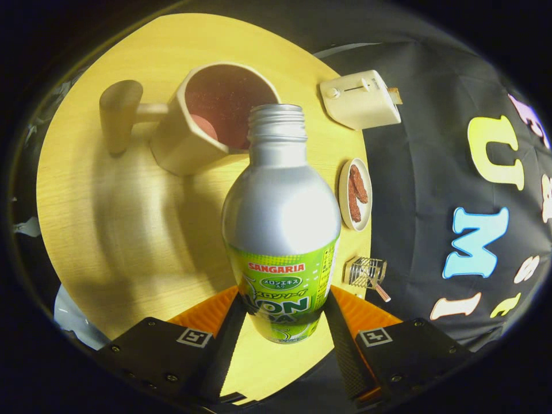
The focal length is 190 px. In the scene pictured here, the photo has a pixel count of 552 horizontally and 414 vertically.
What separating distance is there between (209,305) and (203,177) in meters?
0.178

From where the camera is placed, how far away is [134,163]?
6.66 inches

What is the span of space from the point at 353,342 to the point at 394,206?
2.410 ft

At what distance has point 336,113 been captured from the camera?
0.389 m

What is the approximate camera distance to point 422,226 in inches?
22.54

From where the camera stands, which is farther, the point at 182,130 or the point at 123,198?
the point at 123,198

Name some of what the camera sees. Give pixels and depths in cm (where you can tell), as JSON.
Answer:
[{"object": "worktop", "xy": [102, 230]}, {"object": "cup", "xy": [212, 115], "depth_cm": 19.2}]

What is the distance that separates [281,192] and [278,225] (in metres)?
0.016

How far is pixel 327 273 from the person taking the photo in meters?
0.095

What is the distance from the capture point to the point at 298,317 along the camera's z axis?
0.101 meters

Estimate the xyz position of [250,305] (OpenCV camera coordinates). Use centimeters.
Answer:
(-1.7, 7.2, 10.6)

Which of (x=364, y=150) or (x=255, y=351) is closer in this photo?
(x=255, y=351)

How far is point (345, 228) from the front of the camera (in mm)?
459

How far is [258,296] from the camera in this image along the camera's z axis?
0.310ft

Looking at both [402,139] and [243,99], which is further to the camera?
[402,139]

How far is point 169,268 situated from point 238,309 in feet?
0.428

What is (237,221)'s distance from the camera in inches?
3.22

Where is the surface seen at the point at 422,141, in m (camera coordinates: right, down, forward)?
(0.559, -0.301, 0.522)
